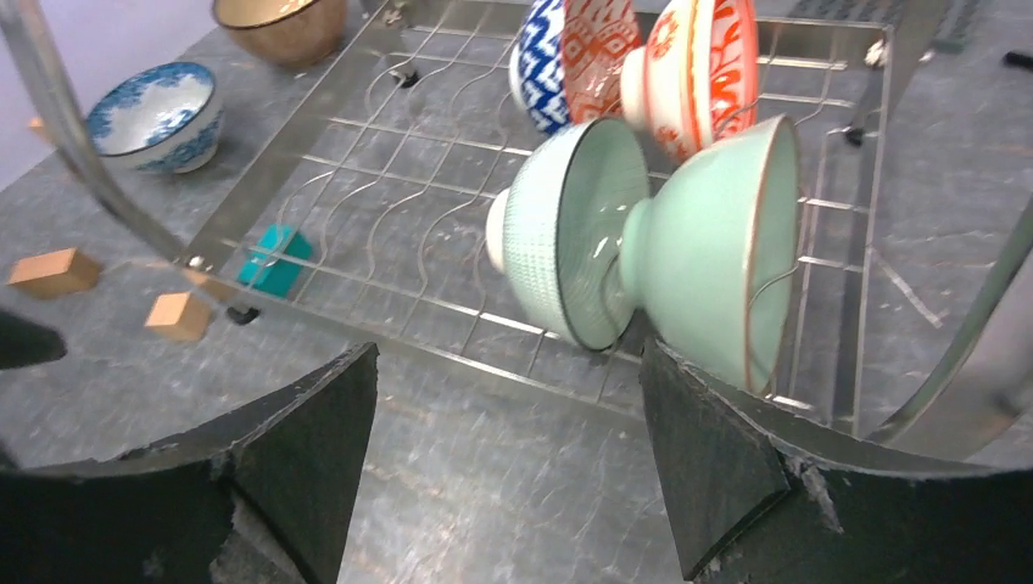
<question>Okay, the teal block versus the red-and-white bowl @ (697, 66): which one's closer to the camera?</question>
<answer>red-and-white bowl</answer>
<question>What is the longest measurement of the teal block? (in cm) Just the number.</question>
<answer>5</answer>
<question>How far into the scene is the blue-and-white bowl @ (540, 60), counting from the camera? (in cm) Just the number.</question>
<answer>28</answer>
